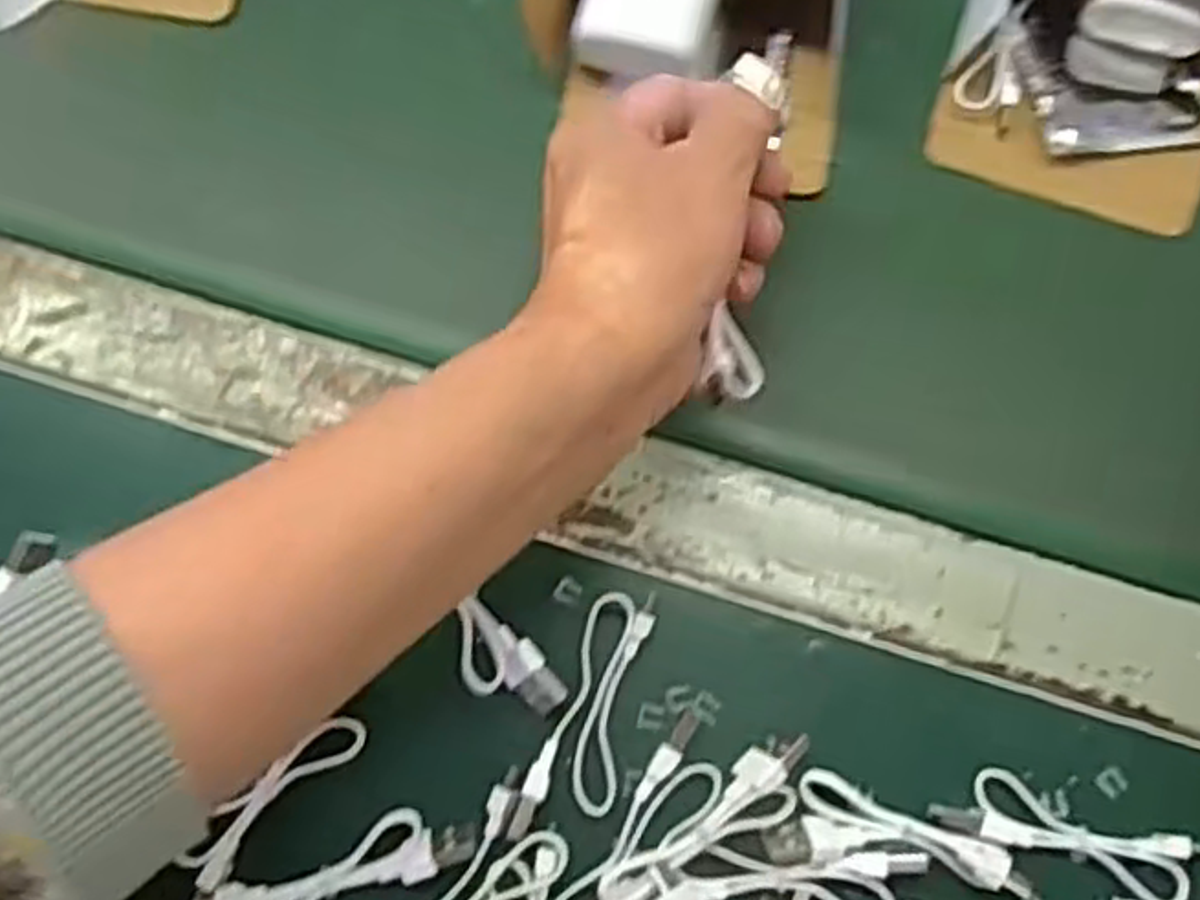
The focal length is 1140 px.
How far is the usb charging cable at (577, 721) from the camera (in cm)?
34.1
